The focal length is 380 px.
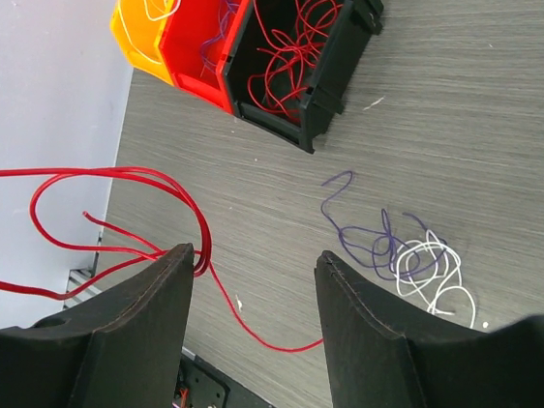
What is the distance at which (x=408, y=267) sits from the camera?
1.245 feet

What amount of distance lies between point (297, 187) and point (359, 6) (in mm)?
196

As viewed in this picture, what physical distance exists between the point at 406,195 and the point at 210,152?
270 mm

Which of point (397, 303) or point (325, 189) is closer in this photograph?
point (397, 303)

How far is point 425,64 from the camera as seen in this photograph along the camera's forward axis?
380 millimetres

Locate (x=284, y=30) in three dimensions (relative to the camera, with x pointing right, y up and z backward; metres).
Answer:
(0.014, 0.202, -0.445)

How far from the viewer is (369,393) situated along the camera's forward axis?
77mm

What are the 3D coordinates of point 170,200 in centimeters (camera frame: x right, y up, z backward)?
(-15.3, 0.5, -56.7)

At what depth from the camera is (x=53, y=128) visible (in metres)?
0.612

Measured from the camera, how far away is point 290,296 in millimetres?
450

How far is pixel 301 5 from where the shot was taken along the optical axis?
44.5cm

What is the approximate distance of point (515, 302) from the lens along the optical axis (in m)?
0.330

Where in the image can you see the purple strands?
(364, 237)

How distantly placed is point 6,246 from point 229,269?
393mm

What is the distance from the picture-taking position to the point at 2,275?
0.608 metres

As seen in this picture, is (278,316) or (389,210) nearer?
(389,210)

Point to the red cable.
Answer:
(158, 180)

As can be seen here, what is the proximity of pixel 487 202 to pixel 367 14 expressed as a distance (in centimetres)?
20.9

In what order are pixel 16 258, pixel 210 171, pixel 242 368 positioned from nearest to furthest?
pixel 242 368
pixel 210 171
pixel 16 258
